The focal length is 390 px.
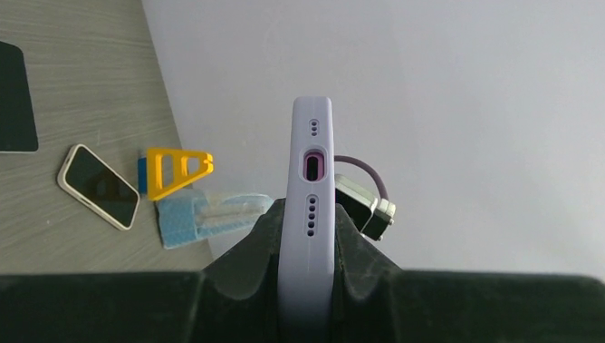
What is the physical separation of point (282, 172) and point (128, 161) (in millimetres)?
326

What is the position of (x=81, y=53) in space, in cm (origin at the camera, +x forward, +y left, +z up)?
(64.1, 36.3, 19.4)

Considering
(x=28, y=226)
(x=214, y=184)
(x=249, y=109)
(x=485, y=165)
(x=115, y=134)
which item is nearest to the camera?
(x=28, y=226)

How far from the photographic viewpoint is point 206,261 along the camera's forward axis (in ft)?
2.95

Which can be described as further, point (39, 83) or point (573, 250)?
point (573, 250)

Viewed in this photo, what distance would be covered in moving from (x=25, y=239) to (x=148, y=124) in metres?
0.34

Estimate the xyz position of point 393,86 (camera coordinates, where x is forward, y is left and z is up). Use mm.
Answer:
(799, -189, 176)

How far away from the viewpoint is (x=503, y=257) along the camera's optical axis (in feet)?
2.76

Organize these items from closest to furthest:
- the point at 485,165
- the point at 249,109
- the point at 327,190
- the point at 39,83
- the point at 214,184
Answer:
the point at 327,190 → the point at 39,83 → the point at 485,165 → the point at 249,109 → the point at 214,184

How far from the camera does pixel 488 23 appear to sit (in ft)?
2.41

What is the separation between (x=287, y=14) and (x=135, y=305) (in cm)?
84.3

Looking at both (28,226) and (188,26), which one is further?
(188,26)

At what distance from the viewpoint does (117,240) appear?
0.65 metres

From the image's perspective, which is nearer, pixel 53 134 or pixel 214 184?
pixel 53 134

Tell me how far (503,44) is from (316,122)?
2.522 ft

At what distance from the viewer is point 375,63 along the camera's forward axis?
0.80 m

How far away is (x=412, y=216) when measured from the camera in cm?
85.8

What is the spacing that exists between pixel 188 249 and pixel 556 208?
773mm

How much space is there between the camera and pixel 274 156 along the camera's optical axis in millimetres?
886

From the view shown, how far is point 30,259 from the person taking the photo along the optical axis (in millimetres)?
498

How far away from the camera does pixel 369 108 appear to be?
32.27 inches

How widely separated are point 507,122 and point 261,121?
51.6cm

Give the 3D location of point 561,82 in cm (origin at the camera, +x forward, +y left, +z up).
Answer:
(73.5, -50.5, 17.3)
